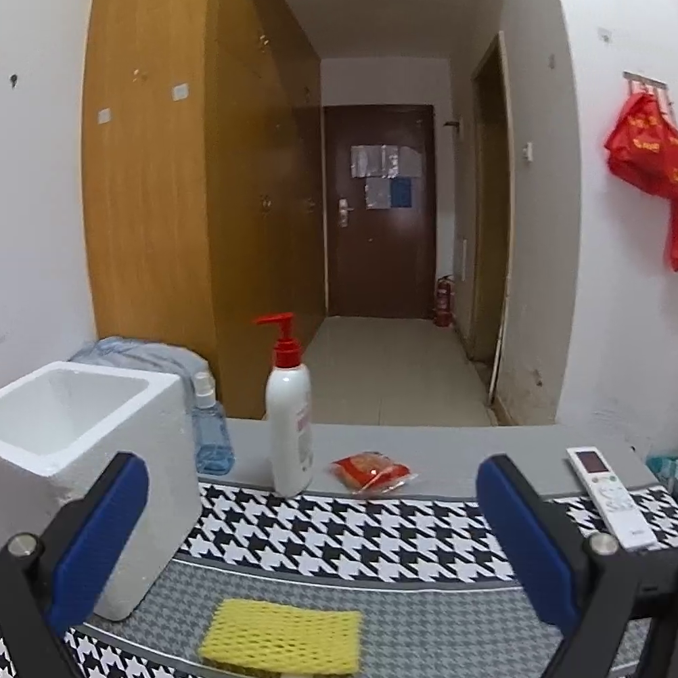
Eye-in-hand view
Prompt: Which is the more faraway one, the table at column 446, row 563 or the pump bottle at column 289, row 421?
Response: The pump bottle.

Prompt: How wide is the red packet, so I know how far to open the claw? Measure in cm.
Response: Approx. 7.6 centimetres.

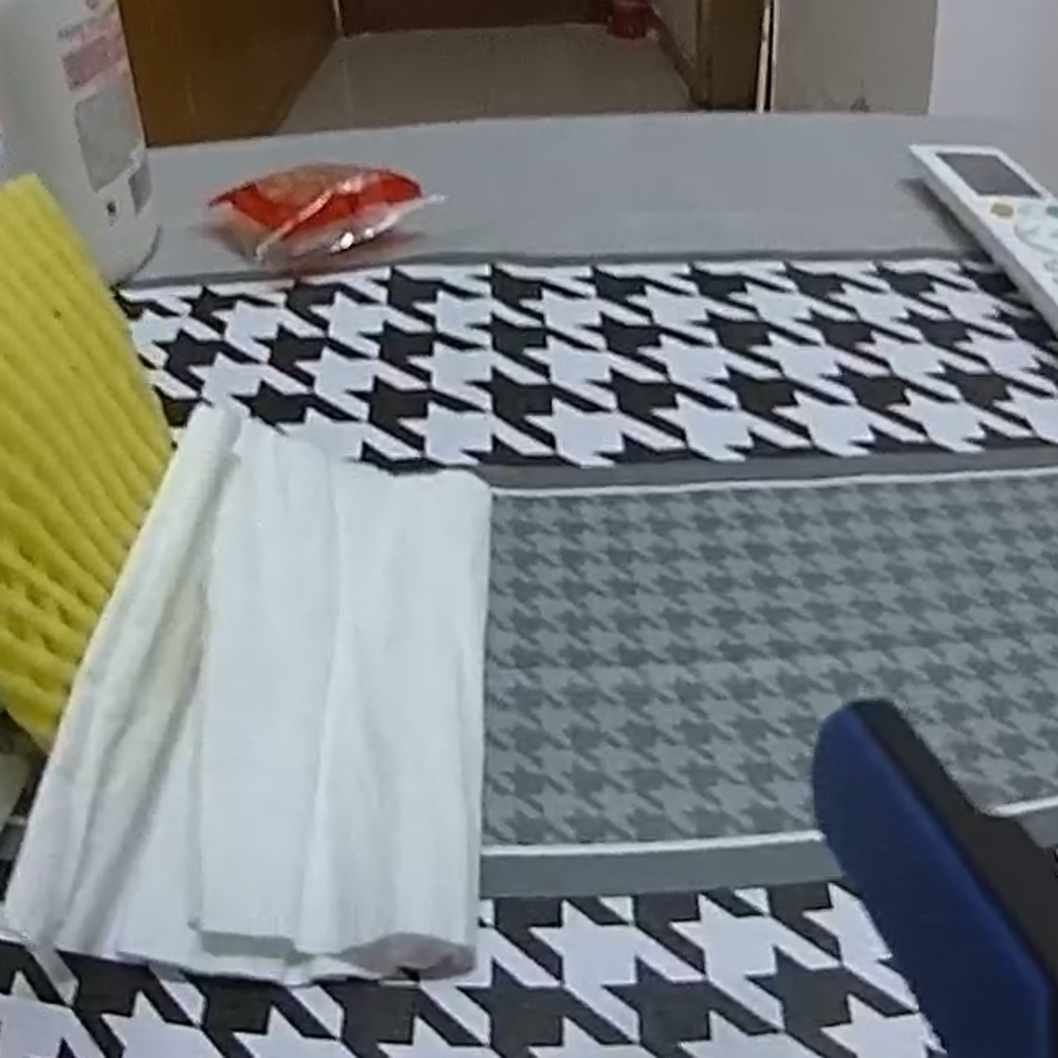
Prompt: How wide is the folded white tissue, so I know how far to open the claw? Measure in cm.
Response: Approx. 7.5 centimetres.

